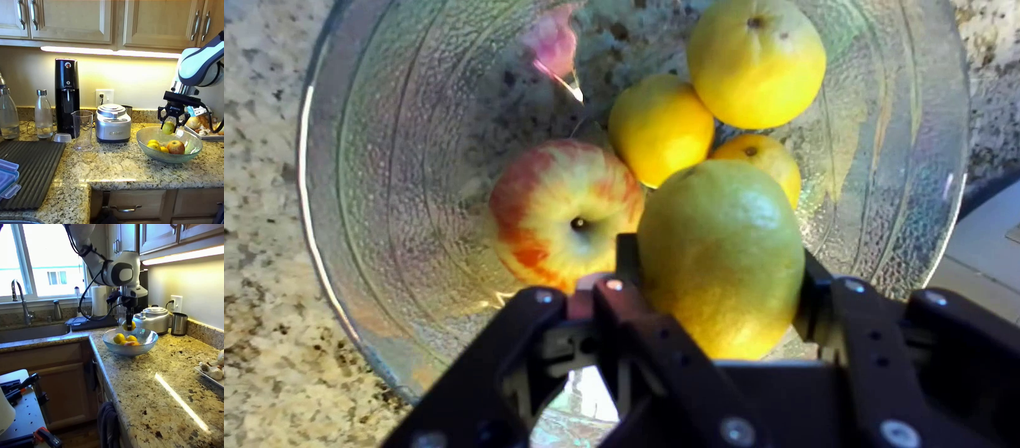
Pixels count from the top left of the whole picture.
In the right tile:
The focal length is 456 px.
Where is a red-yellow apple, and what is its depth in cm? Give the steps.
Position in the image: (566, 211)
Edges: (520, 280), (601, 147)
Span in pixels = √((601 − 520)² + (280 − 147)²) = 156 px
Actual span ≈ 7.8 cm
Distance = focal length × actual span / span in pixels = 456 × 7.8 / 156 = 22.8 cm
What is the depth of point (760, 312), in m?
0.132
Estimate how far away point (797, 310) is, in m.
0.142
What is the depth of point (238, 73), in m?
0.249
